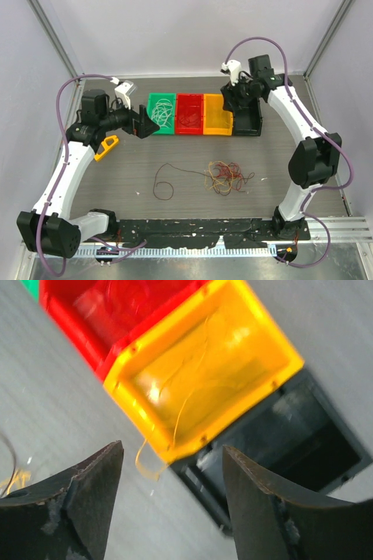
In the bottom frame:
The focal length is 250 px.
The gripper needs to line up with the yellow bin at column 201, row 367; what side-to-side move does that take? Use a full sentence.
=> Taken left-right from the claw, the yellow bin at column 201, row 367 is located 3.5 centimeters to the right.
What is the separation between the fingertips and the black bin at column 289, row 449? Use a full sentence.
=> The gap from the gripper tips to the black bin at column 289, row 449 is around 23.6 centimeters.
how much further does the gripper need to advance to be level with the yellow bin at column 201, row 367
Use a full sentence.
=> The approach-axis offset between the TCP and the yellow bin at column 201, row 367 is 17.5 centimeters.
